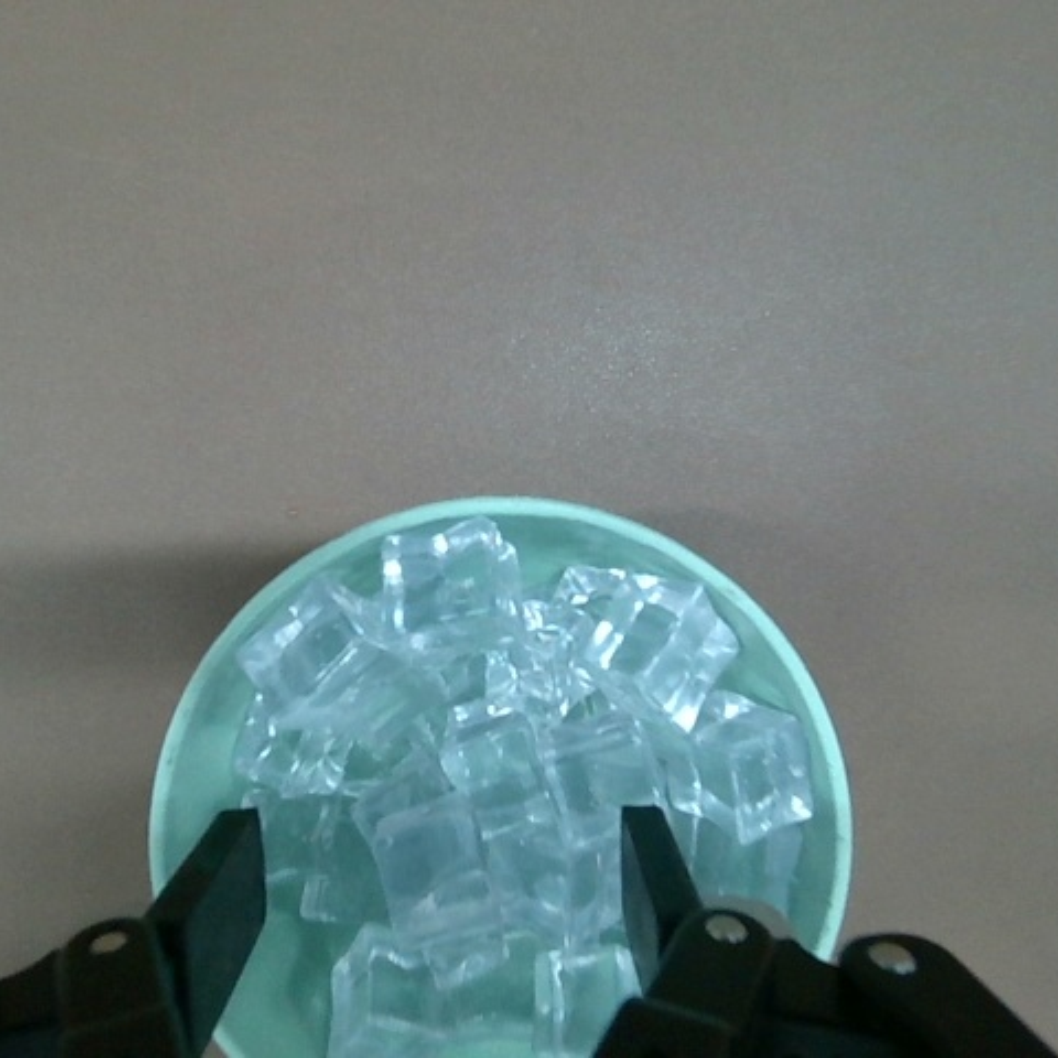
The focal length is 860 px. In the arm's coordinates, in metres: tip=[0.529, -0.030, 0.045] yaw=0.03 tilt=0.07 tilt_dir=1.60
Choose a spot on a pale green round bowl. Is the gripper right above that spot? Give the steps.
Pale green round bowl: at (278, 1012)
Going straight down, the gripper lands at: (444, 811)
Gap right in the picture ≈ -0.034 m
Gap up in the picture ≈ -0.039 m
Picture right, in the arm's axes = (cos(yaw), sin(yaw)) = (cos(0.03), sin(0.03)) = (1.000, 0.030)
Picture up, in the arm's axes = (-sin(yaw), cos(yaw)) = (-0.030, 1.000)
Move = gap right × picture right + gap up × picture up = -0.034 × (1.000, 0.030) + (-0.039) × (-0.030, 1.000) = (-0.033, -0.040) m
New position = tip + move = (0.529, -0.030) + (-0.033, -0.040) = (0.496, -0.070) m
Length of the move = √((-0.033)² + (-0.040)²) = 0.052 m
Lined up (within 0.02 m)? 0.052 ≥ 0.02, so no
